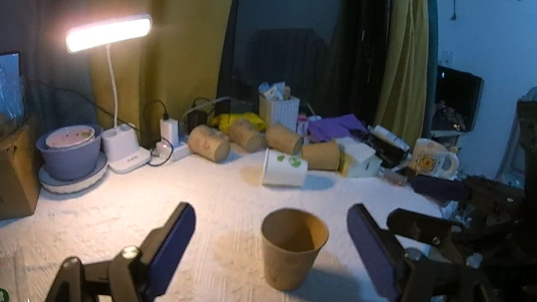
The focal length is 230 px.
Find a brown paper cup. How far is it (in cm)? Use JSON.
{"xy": [322, 155], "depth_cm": 50.1}
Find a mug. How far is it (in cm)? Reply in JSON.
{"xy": [428, 160], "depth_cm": 49.1}
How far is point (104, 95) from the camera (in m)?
0.41
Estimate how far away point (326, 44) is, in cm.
107.0
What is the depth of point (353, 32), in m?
1.12
